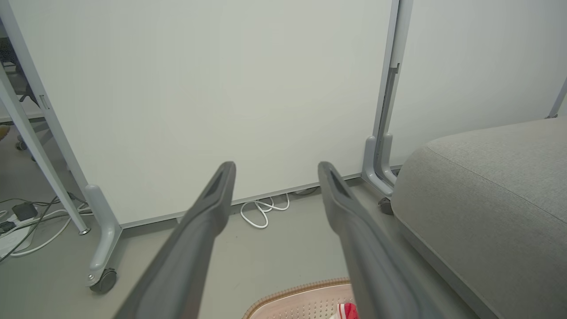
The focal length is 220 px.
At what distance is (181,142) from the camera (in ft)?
2.097

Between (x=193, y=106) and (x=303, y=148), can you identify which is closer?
(x=193, y=106)

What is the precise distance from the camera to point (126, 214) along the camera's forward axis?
0.686m

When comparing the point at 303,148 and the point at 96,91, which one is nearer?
the point at 96,91

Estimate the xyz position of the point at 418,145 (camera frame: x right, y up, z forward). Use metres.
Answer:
(0.583, 0.032, 0.925)

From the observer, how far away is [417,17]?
0.677 metres

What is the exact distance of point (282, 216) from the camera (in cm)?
81.0

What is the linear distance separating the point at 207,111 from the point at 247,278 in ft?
1.600

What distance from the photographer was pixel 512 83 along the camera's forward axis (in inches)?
36.69

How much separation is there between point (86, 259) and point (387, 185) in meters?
1.101

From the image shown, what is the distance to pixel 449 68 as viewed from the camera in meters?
0.797

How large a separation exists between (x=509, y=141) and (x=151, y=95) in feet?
2.915

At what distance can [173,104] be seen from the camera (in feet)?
1.933

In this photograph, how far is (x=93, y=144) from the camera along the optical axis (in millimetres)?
572

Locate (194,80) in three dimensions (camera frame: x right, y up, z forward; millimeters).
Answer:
(-242, 195, 578)

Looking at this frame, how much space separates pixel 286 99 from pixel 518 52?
3.443 ft

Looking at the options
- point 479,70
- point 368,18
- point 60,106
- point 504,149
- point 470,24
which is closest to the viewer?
point 504,149

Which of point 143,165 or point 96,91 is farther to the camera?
point 143,165

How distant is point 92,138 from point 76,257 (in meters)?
0.436

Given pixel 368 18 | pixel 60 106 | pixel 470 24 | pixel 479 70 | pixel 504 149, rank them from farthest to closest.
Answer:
pixel 479 70
pixel 470 24
pixel 368 18
pixel 60 106
pixel 504 149

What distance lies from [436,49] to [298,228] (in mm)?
799

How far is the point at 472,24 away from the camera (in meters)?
0.740

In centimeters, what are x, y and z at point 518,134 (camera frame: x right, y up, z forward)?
(58.4, 4.6, 50.9)
